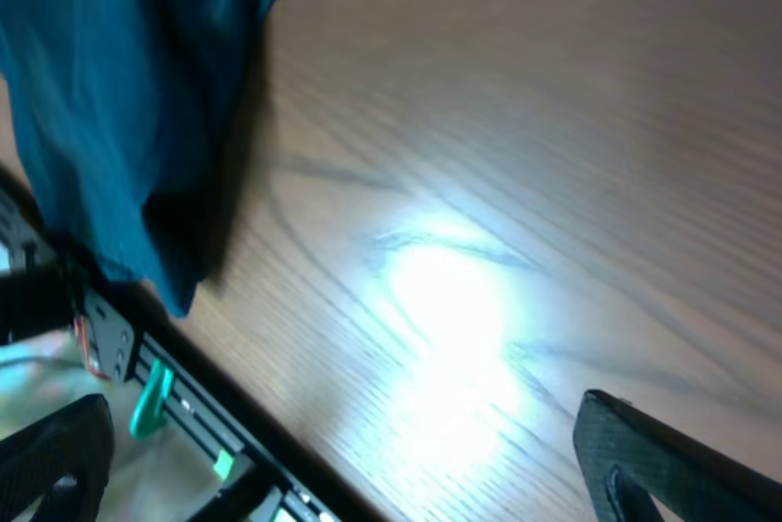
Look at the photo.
Input: What translation of the gripper, in its own frame, lands the fingertips on the cloth at (120,70), in m? Round it.
Output: 0.12 left, then 0.06 up, then 0.20 forward
